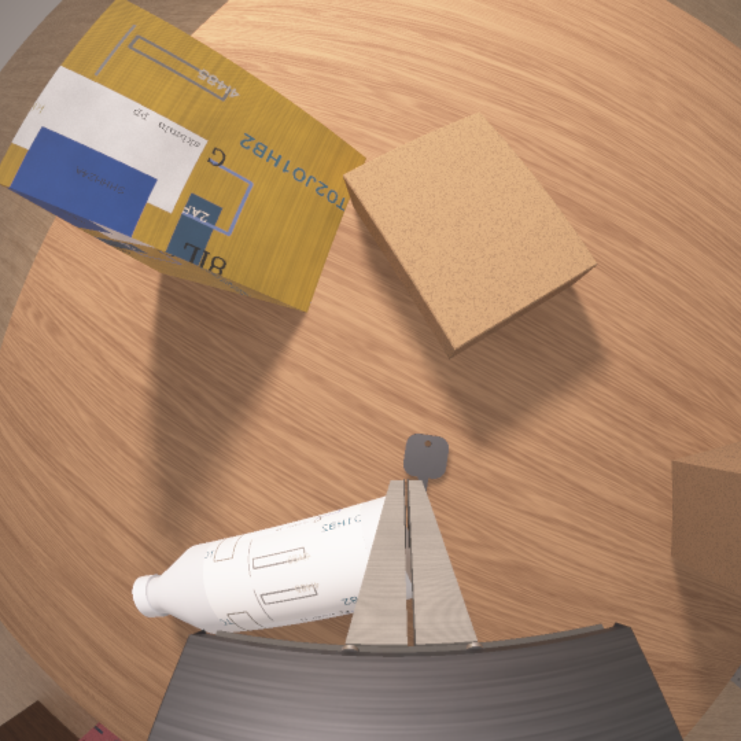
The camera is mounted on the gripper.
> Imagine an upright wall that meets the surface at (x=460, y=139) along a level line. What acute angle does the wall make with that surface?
90°
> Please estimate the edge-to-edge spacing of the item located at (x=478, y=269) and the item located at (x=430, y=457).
5 cm
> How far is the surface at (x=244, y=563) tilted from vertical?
50°
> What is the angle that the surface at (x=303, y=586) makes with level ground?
3°
